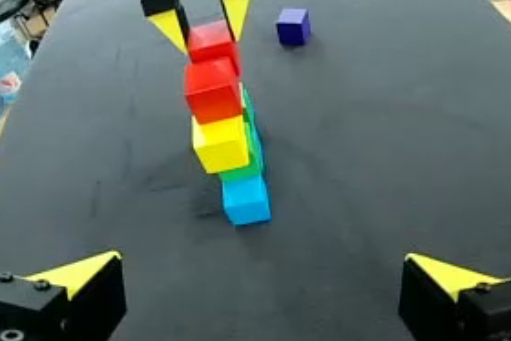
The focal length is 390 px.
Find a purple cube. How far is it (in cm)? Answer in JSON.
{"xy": [292, 24], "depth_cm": 41.6}
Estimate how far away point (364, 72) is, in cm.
38.7
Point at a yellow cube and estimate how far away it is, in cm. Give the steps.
Location: (219, 143)
Opposite edges: (194, 146), (247, 142)
Size in the image = sqrt((247 - 194)^2 + (146 - 142)^2) = 53 px
True size ≈ 3.4 cm
Distance from the camera = focal length * true size / size in the image = 390 * 3.4 / 53 = 25.0 cm
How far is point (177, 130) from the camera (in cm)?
38.3
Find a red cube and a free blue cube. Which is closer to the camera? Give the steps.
Red cube: at (212, 79), depth ≈ 24.1 cm
Free blue cube: at (245, 197), depth ≈ 27.9 cm
Compare the depths: 24.1 < 27.9
Closer to the camera: red cube
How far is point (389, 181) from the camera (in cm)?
29.7
